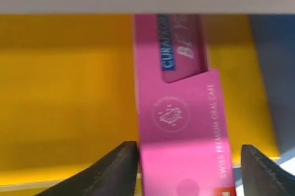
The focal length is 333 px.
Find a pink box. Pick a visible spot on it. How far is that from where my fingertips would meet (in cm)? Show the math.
Where the fingertips would meet: pixel (188, 150), depth ≈ 14.9 cm
Pink box: pixel (181, 149), depth ≈ 13.1 cm
Ahead = object depth - fingertip depth = 13.1 - 14.9 = -1.8 cm
Right of the fingertips ≈ -0.3 cm
Down from the fingertips ≈ -0.2 cm
Total distance = sqrt(ahead^2 + right^2 + down^2) = sqrt((-1.8)^2 + (-0.3)^2 + (-0.2)^2) = 1.8 cm
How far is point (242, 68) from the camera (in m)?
0.187
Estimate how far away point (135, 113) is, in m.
0.166
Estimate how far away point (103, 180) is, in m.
0.099
